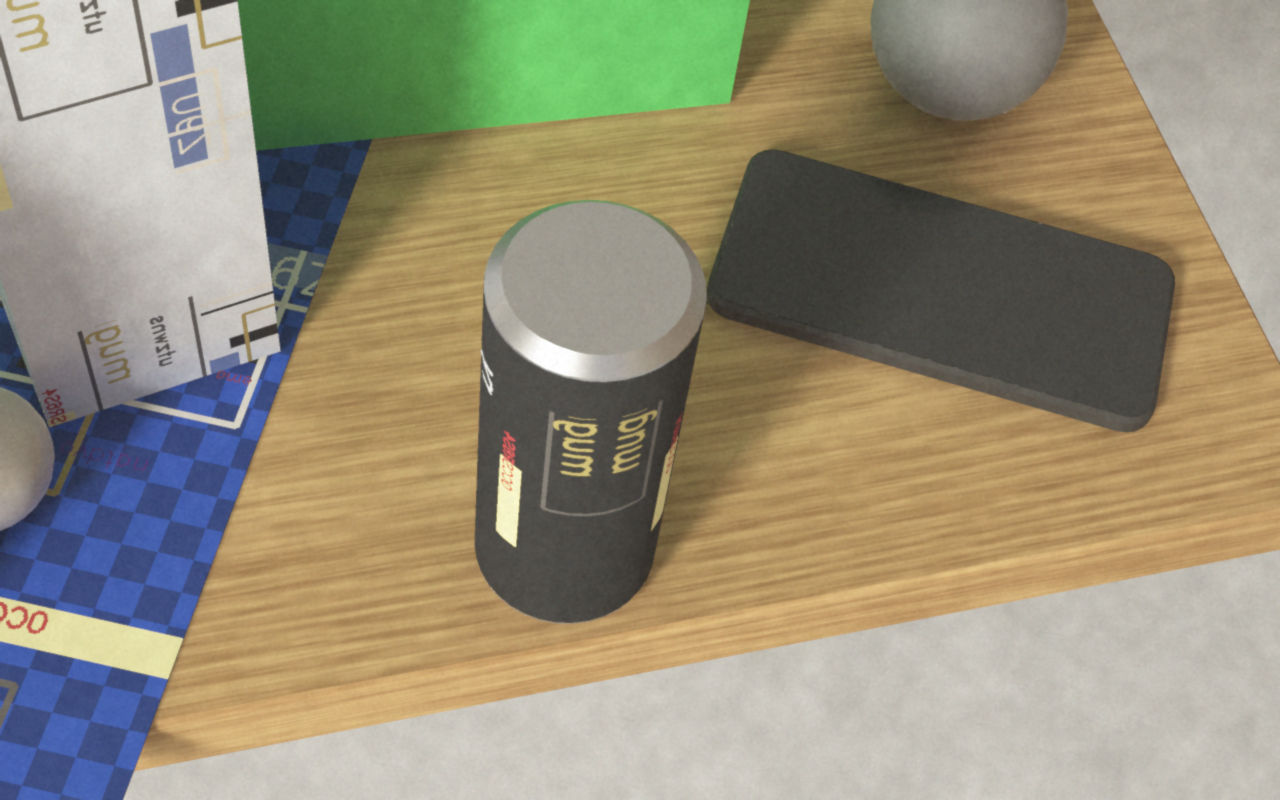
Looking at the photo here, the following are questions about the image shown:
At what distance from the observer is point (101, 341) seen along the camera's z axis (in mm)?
532

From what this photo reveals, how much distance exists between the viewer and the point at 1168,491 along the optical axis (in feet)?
1.900

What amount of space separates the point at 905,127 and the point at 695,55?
0.269ft

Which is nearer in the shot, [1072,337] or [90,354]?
[90,354]

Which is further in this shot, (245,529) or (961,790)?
(961,790)

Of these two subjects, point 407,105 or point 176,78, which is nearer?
point 176,78

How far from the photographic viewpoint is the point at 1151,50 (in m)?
1.923

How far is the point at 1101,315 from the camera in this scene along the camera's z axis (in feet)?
1.983

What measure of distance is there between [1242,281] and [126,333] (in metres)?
1.429

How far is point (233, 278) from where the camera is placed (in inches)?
21.11

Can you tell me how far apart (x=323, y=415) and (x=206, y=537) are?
0.175 feet

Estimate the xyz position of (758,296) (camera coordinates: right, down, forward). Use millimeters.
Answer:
(38, -33, 596)

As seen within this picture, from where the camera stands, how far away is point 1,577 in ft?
1.725

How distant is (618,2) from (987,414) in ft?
0.581

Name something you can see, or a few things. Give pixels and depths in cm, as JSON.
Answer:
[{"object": "can", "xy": [581, 404], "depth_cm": 43.4}]

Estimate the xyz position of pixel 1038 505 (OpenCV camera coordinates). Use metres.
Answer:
(0.123, 0.033, 0.572)

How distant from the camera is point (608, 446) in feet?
1.480

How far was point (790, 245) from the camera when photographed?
1.997ft
